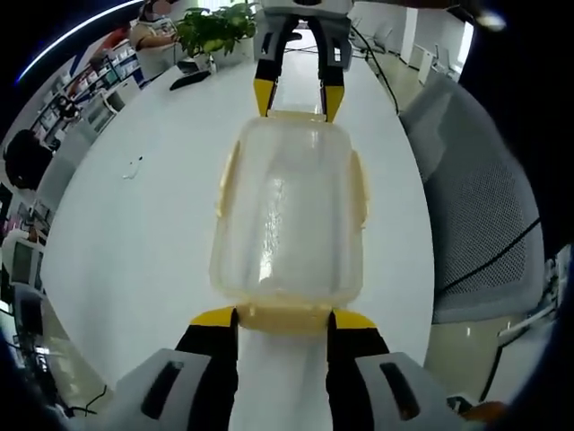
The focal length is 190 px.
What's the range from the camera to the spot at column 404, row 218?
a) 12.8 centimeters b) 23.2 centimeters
b
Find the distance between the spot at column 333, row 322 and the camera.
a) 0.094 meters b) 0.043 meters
a
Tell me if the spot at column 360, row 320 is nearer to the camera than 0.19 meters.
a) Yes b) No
a
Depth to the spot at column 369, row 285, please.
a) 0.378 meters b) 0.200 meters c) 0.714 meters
b
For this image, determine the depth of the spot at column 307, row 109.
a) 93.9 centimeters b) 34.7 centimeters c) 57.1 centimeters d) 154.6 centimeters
b
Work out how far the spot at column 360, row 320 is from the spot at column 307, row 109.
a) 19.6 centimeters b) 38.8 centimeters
b
